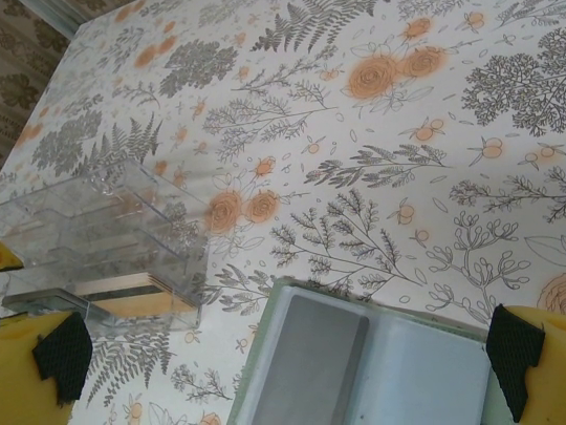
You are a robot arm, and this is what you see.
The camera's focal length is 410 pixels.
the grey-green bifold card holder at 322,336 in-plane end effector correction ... 23 millimeters right; 125 millimeters down
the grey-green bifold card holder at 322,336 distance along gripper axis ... 115 millimeters
